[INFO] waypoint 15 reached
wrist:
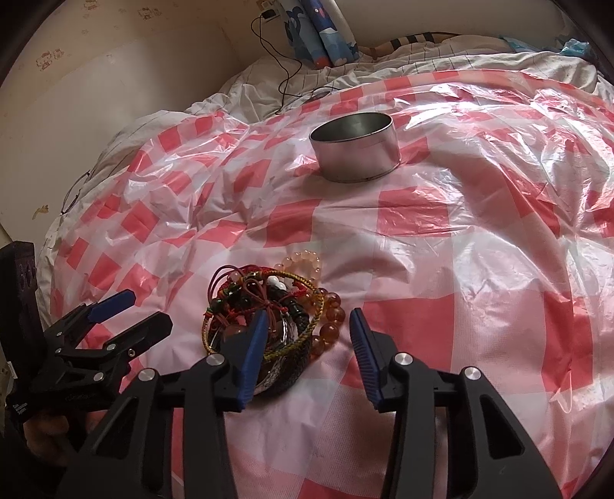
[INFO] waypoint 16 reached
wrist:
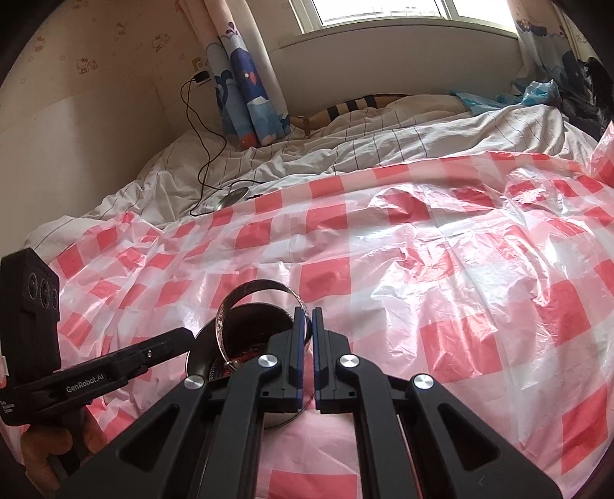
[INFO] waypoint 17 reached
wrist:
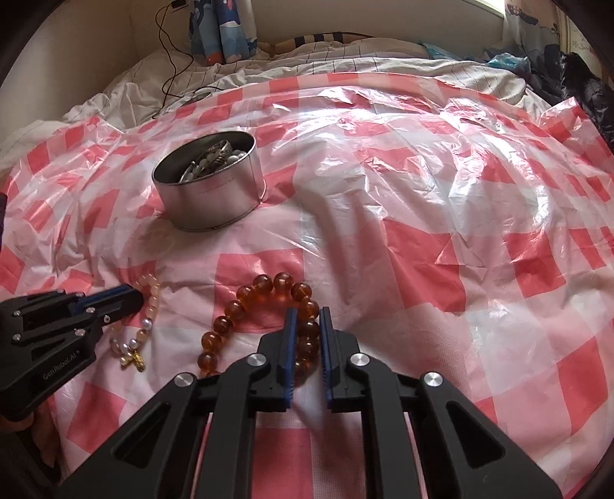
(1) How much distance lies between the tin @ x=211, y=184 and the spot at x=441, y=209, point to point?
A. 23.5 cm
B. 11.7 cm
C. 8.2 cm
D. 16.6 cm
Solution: D
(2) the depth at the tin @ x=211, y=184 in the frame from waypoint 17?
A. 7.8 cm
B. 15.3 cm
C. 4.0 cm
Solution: B
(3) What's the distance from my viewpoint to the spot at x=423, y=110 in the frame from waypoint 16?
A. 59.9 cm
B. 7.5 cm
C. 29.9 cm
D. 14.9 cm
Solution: A
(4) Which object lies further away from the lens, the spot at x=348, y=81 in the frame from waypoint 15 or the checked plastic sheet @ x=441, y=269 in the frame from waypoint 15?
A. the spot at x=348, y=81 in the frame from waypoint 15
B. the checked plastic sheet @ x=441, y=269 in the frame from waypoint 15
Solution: A
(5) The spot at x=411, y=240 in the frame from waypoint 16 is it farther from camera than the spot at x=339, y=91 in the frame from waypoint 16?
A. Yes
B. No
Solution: B
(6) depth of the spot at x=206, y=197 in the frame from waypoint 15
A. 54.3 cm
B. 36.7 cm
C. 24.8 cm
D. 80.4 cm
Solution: B
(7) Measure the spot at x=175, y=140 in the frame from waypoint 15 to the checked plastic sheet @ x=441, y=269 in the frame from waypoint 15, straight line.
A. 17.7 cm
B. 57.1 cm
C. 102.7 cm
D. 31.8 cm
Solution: B
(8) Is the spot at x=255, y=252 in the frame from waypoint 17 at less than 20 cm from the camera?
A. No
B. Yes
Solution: B
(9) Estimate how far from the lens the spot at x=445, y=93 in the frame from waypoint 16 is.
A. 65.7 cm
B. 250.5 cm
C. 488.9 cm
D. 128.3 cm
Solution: A
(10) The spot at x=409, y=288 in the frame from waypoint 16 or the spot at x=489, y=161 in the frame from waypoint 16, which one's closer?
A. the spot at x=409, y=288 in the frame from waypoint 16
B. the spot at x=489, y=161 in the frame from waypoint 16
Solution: A
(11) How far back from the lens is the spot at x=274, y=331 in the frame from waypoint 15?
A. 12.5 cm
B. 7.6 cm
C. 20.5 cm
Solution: A
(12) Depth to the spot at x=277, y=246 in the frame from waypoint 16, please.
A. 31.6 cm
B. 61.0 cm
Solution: A
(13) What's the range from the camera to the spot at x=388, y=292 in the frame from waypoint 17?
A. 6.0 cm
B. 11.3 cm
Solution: B
